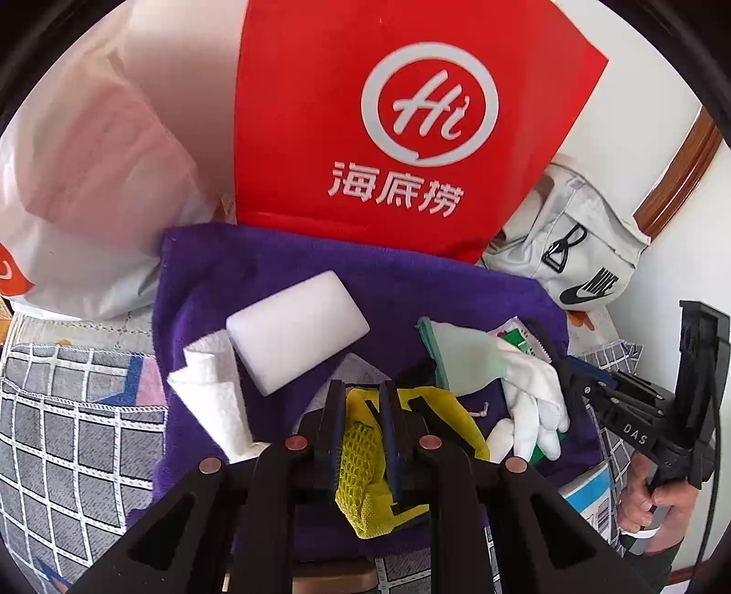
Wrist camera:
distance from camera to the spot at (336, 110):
12.6 centimeters
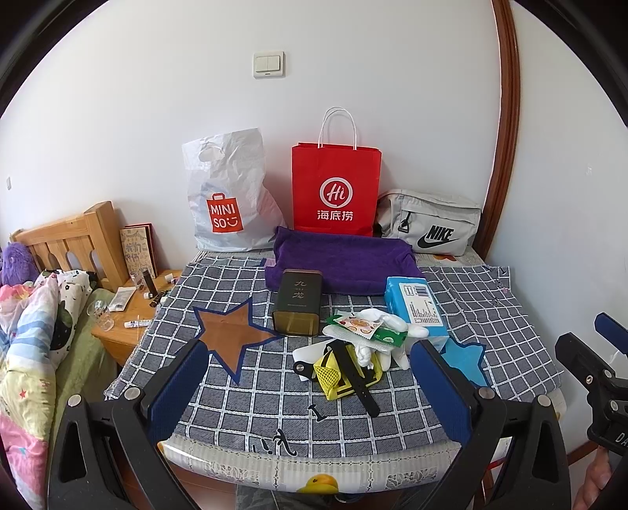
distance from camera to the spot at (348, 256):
63.6 centimeters
